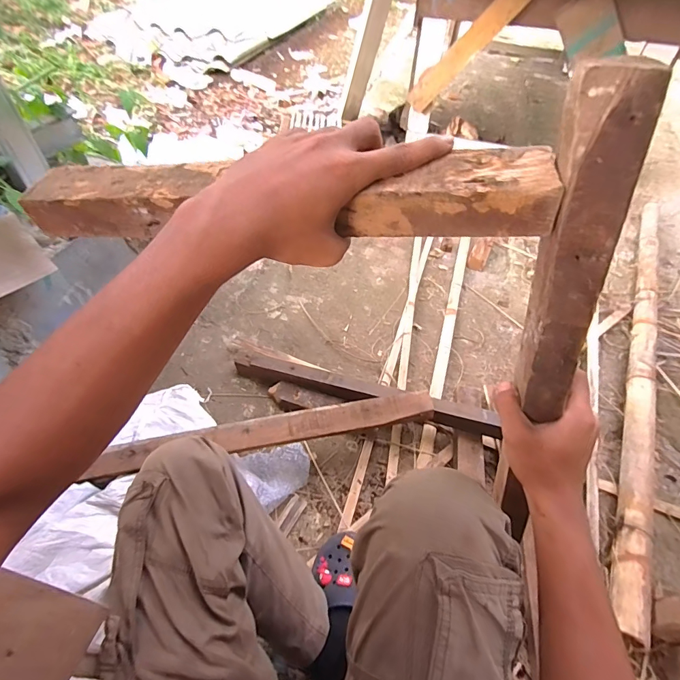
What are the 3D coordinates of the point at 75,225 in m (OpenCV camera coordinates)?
(-0.224, -0.097, 0.335)

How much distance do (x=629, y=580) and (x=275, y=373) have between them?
842 mm

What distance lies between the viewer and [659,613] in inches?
27.31

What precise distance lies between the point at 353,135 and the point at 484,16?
172.7 centimetres

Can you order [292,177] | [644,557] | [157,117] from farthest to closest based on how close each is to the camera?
[157,117] > [644,557] > [292,177]

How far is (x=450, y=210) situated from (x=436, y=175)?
0.087ft

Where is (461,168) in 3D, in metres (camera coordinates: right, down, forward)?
(0.084, -0.119, 0.274)

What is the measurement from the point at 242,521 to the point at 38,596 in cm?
22.1

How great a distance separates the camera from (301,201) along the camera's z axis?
0.804 ft

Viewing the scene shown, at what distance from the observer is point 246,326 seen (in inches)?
47.90

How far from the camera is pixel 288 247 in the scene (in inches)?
10.22

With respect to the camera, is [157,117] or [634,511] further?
[157,117]

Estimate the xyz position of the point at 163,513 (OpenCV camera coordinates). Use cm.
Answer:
(-21.0, 20.6, 47.0)

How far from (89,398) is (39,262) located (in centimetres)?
73.1

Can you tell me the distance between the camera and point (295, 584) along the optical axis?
58.9 centimetres

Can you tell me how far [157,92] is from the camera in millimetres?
2162

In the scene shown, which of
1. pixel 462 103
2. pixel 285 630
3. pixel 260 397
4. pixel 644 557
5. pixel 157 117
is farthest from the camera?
pixel 462 103

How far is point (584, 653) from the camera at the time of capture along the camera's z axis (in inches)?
12.13

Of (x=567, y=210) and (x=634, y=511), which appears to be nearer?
(x=567, y=210)

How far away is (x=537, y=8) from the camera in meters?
1.42

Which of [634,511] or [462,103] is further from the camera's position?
[462,103]

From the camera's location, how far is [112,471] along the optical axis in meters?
0.79

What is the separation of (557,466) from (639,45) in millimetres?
1863
